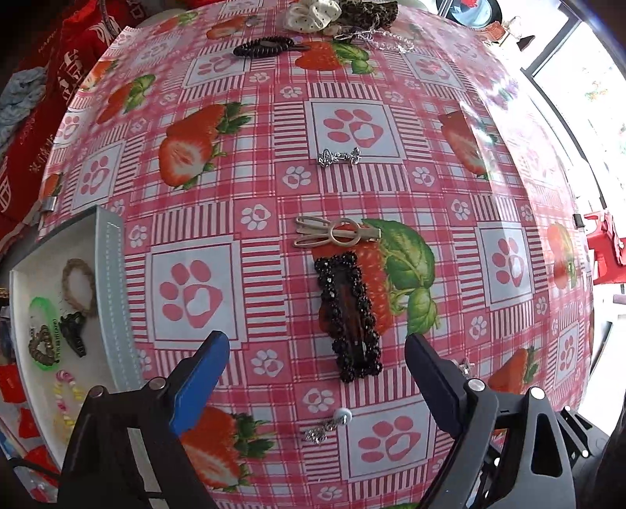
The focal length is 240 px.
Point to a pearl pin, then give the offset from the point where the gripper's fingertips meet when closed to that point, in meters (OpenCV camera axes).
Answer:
(328,424), offset (0.009, 0.068, 0.005)

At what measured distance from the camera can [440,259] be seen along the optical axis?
158 mm

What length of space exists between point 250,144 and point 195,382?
162 mm

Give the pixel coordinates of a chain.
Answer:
(375,37)

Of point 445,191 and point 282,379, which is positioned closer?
point 282,379

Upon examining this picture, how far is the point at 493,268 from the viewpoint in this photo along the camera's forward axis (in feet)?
0.53

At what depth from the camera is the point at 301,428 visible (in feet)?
0.45

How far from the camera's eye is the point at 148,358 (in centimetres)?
13.5

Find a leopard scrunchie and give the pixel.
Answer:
(367, 9)

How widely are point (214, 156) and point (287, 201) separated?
71mm

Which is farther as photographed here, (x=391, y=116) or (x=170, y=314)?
(x=391, y=116)

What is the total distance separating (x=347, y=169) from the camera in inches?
6.46

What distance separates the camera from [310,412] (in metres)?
0.14

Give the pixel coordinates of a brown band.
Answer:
[78, 285]

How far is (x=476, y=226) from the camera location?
165mm

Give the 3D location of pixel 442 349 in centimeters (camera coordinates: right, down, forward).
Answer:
(9.1, 5.8, 14.9)

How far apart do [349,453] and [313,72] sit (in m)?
0.33

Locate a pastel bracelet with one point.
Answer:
(65, 396)

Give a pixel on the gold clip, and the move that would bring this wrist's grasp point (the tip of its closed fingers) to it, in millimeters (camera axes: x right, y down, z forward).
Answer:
(336, 234), offset (13, -56, 22)

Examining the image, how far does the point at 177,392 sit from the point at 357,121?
0.695ft

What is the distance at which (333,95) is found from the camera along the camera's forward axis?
175 millimetres

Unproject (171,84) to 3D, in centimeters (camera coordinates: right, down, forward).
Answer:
(-15.9, -20.1, 17.1)
